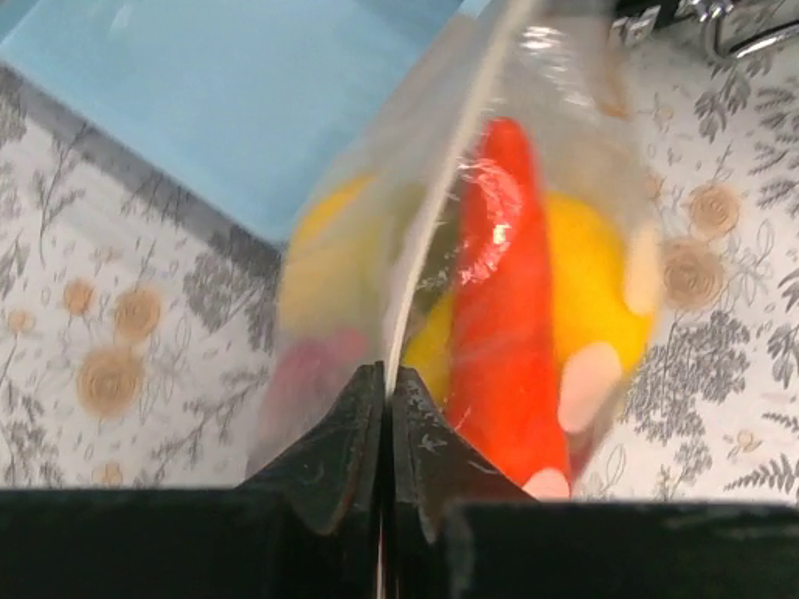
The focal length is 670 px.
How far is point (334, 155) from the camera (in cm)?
39.6
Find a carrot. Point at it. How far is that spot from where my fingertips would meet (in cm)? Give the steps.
Where the fingertips would meet: at (387, 381), depth: about 14.9 cm
Carrot: at (501, 335), depth: about 17.8 cm
Ahead = object depth - fingertip depth = 17.8 - 14.9 = 2.9 cm
Right of the fingertips: about 3.0 cm
Down from the fingertips: about -0.8 cm
Distance = sqrt(ahead^2 + right^2 + down^2) = sqrt(2.9^2 + 3.0^2 + (-0.8)^2) = 4.2 cm
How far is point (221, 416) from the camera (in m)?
0.368
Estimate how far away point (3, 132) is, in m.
0.421
